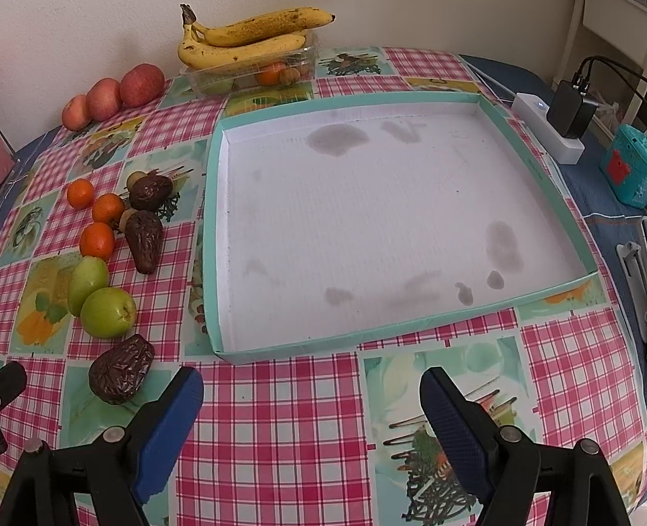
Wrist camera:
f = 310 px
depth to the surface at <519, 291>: 20 centimetres.
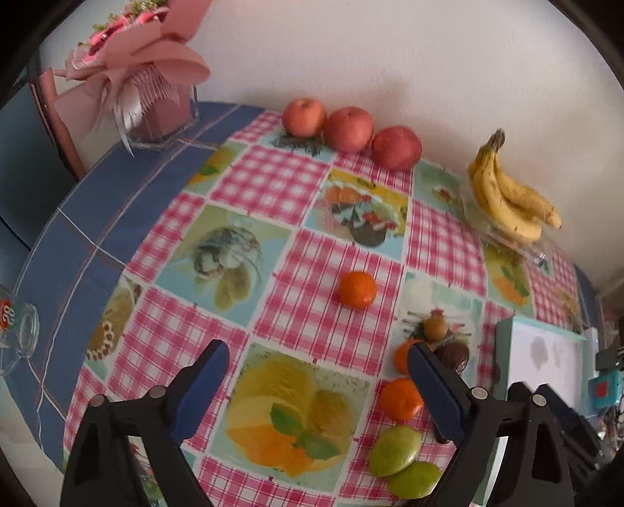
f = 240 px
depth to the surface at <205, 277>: 22 centimetres.
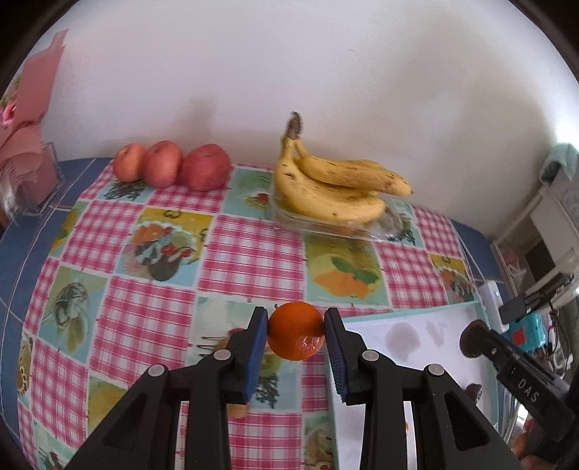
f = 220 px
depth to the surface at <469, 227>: 47 centimetres.
